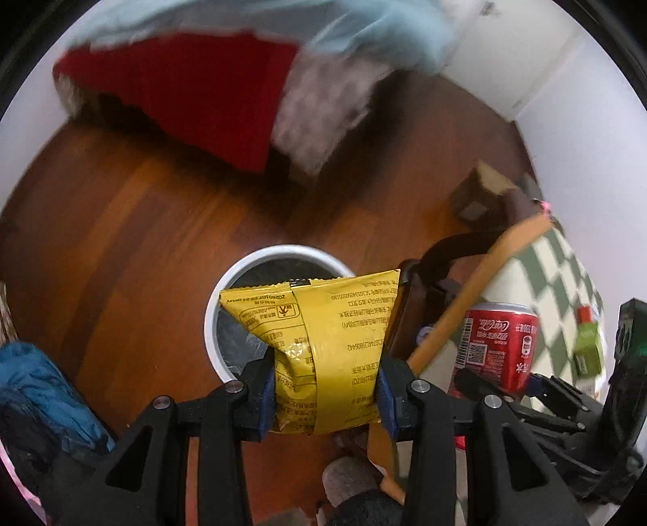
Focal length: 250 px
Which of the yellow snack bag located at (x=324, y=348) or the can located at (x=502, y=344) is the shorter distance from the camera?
The yellow snack bag
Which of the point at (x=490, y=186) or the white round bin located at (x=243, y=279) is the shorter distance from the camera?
The white round bin located at (x=243, y=279)
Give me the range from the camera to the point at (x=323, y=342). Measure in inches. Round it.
4 in
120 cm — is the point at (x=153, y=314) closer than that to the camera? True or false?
True
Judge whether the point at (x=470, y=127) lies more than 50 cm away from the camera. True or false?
True
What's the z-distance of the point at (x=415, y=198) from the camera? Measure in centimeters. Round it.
85 cm
